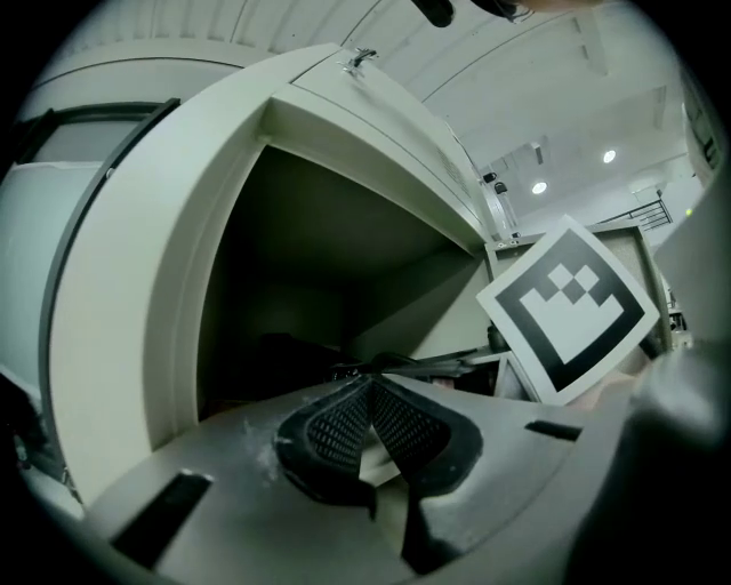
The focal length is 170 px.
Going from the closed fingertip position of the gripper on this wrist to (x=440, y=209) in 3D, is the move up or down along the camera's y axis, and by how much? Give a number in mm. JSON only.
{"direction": "up", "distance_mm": 125}

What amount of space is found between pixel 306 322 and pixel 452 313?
0.35m

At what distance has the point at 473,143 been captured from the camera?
1.07m

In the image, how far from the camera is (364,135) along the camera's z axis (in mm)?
85

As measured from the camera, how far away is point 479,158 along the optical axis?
1.12 metres

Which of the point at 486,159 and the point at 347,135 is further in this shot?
the point at 486,159

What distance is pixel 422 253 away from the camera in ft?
0.91

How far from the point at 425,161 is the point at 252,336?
0.45m

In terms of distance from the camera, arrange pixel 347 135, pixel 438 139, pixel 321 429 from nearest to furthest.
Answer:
1. pixel 321 429
2. pixel 347 135
3. pixel 438 139

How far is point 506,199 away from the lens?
391.8cm

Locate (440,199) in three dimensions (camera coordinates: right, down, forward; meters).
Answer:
(0.063, -0.077, 0.128)

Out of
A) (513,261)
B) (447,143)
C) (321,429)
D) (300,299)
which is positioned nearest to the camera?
(321,429)

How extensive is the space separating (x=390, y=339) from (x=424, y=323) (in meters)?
0.09

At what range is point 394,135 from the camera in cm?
11.2

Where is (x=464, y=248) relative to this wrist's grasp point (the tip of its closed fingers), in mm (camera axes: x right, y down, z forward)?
(112, -105, 80)

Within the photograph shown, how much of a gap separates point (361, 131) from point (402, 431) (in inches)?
6.70

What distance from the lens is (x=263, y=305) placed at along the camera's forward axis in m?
0.38

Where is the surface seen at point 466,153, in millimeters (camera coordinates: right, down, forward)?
(247, -336, 320)

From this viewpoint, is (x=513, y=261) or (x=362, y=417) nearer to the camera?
(x=362, y=417)

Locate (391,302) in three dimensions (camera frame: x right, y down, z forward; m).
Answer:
(0.052, 0.023, 0.344)

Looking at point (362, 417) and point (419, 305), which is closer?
point (362, 417)

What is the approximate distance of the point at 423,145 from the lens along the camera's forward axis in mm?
148

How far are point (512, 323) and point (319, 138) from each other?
5.41 inches

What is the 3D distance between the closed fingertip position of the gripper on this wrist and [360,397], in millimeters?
25

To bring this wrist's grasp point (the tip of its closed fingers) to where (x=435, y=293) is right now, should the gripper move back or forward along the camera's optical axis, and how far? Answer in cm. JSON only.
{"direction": "forward", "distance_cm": 15.1}

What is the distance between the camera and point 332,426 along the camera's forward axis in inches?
2.55

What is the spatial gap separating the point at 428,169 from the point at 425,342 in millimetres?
235
